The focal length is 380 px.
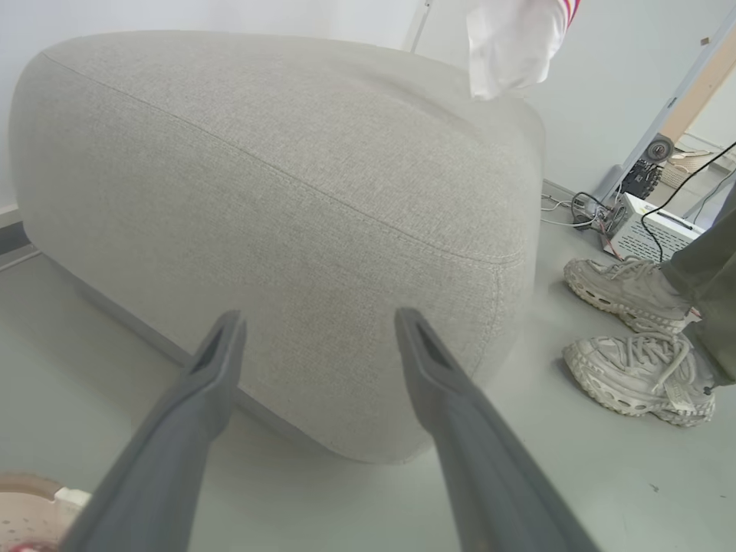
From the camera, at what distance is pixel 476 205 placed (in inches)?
11.87

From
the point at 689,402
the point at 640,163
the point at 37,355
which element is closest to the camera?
the point at 37,355

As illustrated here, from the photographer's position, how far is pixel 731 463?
0.670 m

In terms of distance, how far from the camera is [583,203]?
4.573ft

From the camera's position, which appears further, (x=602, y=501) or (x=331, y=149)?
(x=602, y=501)

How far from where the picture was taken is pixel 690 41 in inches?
45.74

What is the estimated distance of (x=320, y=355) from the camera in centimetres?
29.6

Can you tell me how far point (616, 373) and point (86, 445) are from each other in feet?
2.633

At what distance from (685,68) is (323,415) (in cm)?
153.4

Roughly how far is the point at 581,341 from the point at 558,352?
0.238 ft

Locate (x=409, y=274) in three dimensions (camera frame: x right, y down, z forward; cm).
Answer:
(2.9, -0.1, 26.4)

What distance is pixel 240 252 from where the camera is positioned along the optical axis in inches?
11.29

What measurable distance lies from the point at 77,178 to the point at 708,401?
975 mm

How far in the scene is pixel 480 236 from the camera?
11.14 inches

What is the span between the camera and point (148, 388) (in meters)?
0.436

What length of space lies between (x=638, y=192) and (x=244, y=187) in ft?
5.285

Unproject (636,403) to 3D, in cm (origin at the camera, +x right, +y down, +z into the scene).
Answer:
(47.0, 22.4, 67.1)

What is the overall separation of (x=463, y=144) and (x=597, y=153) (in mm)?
1262

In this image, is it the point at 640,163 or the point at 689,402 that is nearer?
the point at 689,402

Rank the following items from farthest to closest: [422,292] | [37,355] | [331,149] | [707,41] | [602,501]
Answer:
1. [707,41]
2. [602,501]
3. [37,355]
4. [331,149]
5. [422,292]

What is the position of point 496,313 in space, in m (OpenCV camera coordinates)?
(0.093, 0.027, 0.278)

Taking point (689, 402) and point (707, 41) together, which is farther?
point (707, 41)

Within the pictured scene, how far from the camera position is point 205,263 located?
0.302 meters
